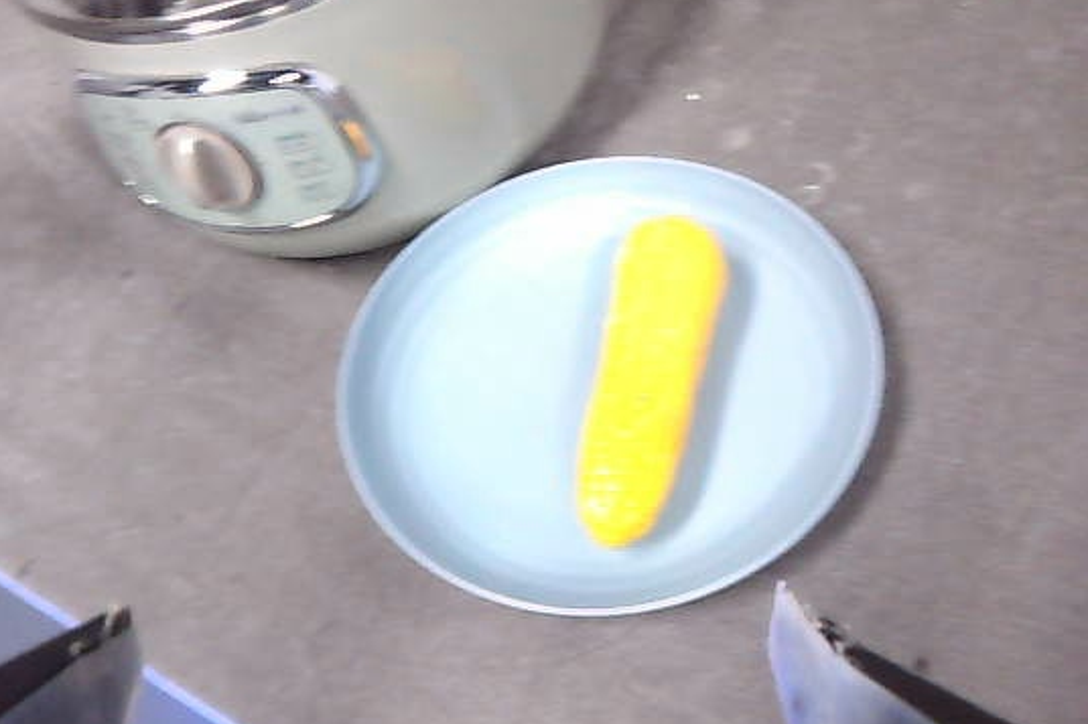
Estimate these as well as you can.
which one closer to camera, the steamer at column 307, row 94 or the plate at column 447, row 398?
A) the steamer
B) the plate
A)
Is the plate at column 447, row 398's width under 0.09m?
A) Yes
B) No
B)
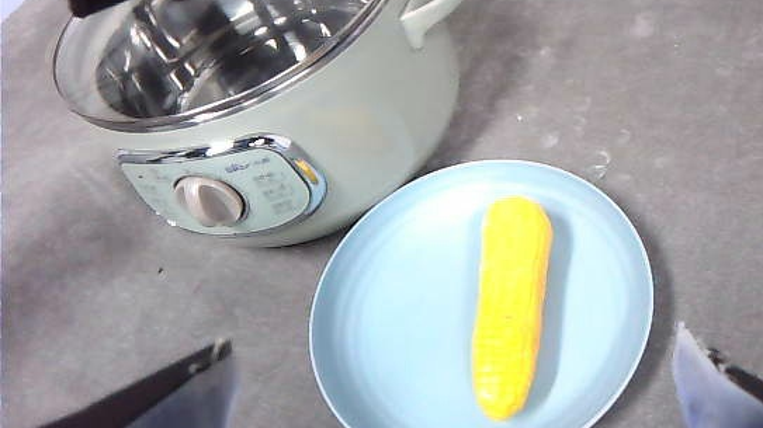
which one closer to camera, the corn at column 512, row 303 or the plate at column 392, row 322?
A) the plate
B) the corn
B)
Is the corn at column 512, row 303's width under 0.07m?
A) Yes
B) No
A)
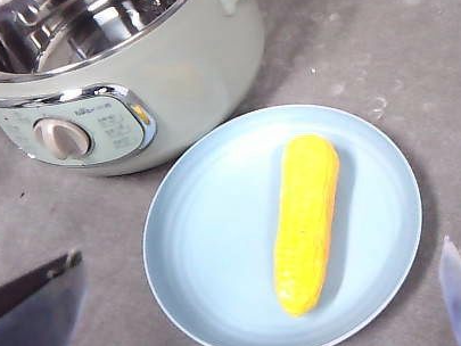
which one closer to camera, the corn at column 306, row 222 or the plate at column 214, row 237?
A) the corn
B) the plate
A)
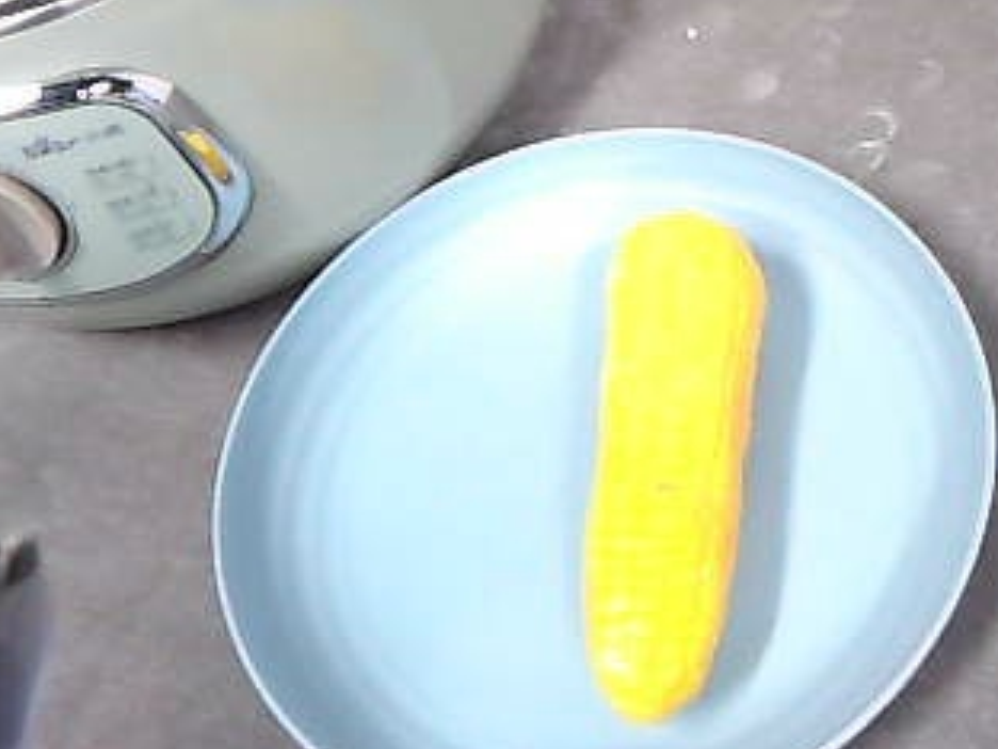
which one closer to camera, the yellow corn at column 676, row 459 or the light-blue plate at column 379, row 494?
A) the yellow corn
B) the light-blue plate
A)
